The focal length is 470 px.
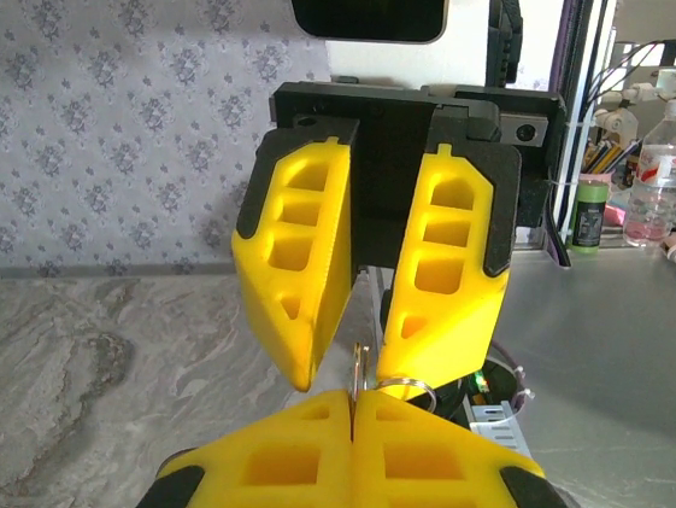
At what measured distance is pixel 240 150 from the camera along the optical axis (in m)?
0.71

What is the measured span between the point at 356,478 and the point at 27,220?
2.868 ft

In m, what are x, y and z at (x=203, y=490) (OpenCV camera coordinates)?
(-0.017, 0.030, 0.060)

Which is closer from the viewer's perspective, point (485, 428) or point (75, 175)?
point (485, 428)

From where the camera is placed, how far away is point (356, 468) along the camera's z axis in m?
0.07

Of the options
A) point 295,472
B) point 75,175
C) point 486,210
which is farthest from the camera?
point 75,175

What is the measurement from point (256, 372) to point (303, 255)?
0.44 meters

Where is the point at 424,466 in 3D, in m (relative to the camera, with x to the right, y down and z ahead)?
(0.013, 0.033, 0.073)

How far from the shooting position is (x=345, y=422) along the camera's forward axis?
0.08 m

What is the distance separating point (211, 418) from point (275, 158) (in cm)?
41.3

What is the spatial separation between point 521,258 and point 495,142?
652 millimetres

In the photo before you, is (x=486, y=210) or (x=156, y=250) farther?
(x=156, y=250)

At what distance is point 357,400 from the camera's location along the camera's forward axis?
0.09 m

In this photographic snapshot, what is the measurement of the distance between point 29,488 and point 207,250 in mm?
435

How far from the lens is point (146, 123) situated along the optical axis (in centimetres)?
69.4

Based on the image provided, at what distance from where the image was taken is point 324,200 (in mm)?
123

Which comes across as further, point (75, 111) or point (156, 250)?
point (156, 250)

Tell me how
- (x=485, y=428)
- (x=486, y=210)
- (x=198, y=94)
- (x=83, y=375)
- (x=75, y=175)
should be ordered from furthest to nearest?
(x=75, y=175) → (x=198, y=94) → (x=83, y=375) → (x=485, y=428) → (x=486, y=210)

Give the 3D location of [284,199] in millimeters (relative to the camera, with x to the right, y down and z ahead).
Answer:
(-14, -14, 124)

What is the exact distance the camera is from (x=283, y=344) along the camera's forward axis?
10.7 cm

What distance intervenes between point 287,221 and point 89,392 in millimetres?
490

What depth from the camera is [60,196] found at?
748 millimetres

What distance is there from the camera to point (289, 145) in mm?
133
